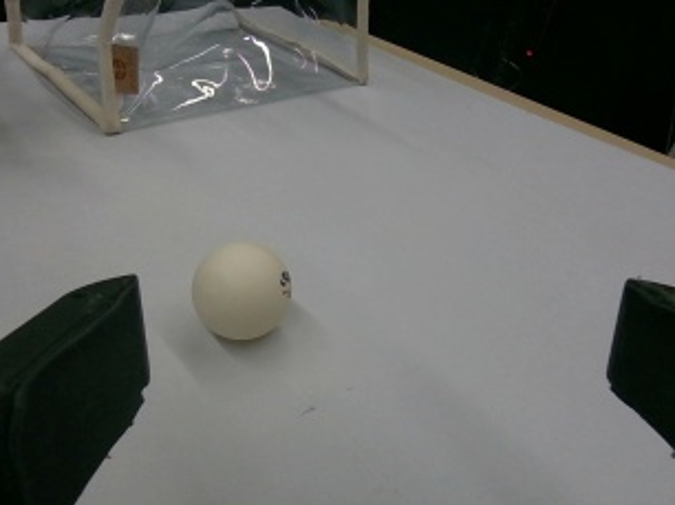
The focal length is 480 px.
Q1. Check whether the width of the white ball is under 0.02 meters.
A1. No

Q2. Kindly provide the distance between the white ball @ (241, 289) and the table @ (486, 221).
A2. Straight line: 0.179 meters.

